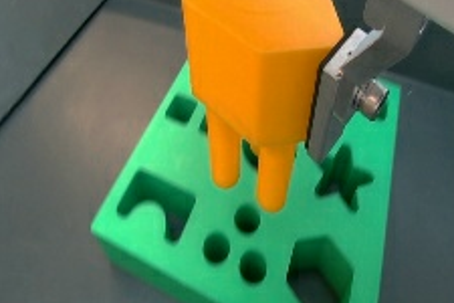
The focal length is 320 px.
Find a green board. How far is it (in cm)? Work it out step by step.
Location: (301, 283)
Endpoints: (98, 211), (383, 241)
Size in the image = √((383 − 98)² + (241 − 211)²) = 287 px
True size ≈ 24.0 cm
Depth = focal length × true size ÷ size in the image = 320 × 24.0 ÷ 287 = 26.8 cm
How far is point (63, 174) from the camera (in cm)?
34.7
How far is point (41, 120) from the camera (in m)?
0.384
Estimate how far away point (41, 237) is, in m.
0.313
